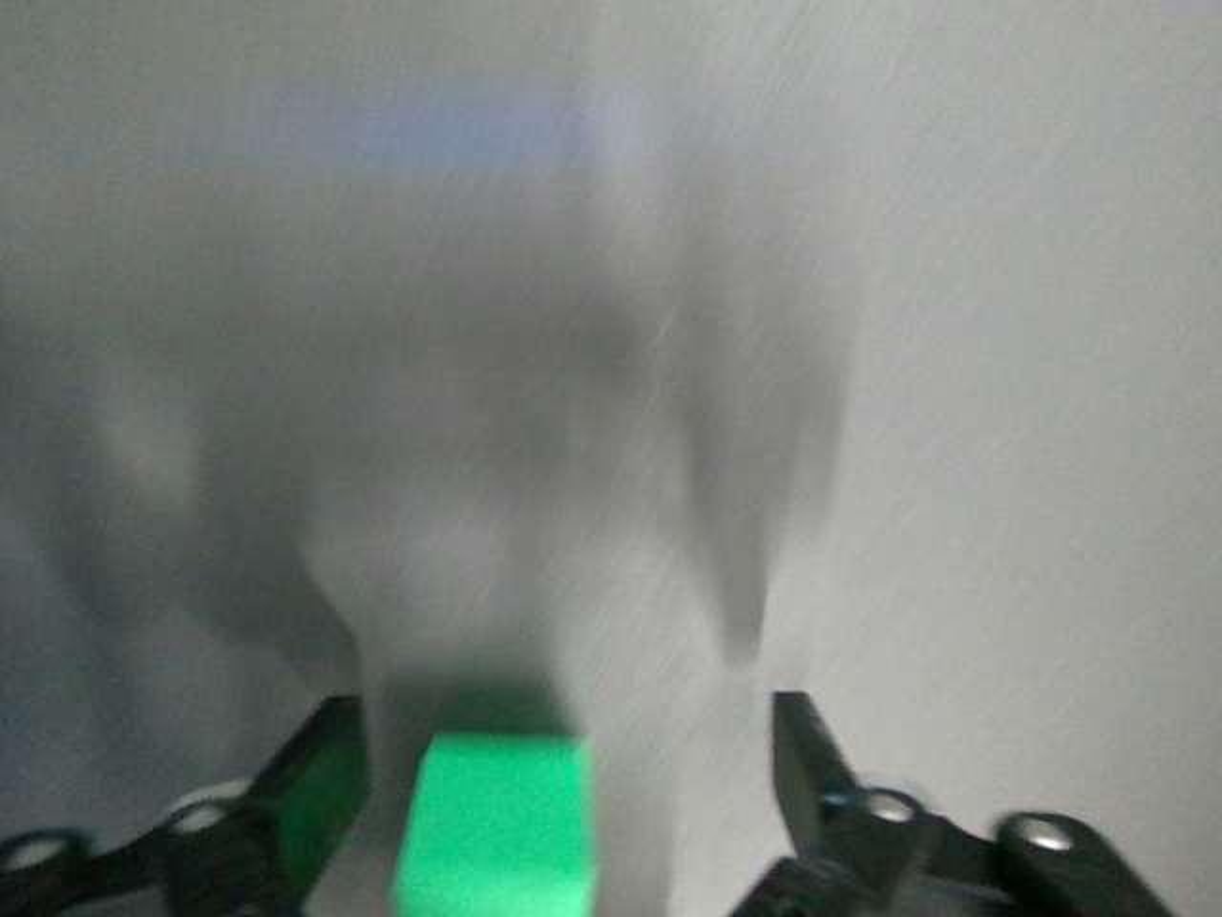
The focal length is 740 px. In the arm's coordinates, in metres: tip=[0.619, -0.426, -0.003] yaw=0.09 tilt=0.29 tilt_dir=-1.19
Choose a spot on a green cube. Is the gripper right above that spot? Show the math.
Green cube: at (497, 822)
Spot straight below the gripper: (570, 746)
Gap right in the image: about -0.014 m
Gap up in the image: about 0.007 m, after correcting for the viewing angle (in raw pixels, the point is below the landing spot)
Image right, in the arm's axes = (cos(yaw), sin(yaw)) = (cos(0.09), sin(0.09)) = (0.996, 0.090)
Image up, in the arm's axes = (-sin(yaw), cos(yaw)) = (-0.090, 0.996)
Move = gap right * image right + gap up * image up = -0.014 * (0.996, 0.090) + 0.007 * (-0.090, 0.996) = (-0.015, 0.006) m
Target = tip + move = (0.619, -0.426) + (-0.015, 0.006) = (0.604, -0.420) m
Distance to move = sqrt((-0.015)^2 + 0.006^2) = 0.016 m
Lined up (within 0.02 m)? 0.016 < 0.02, so yes
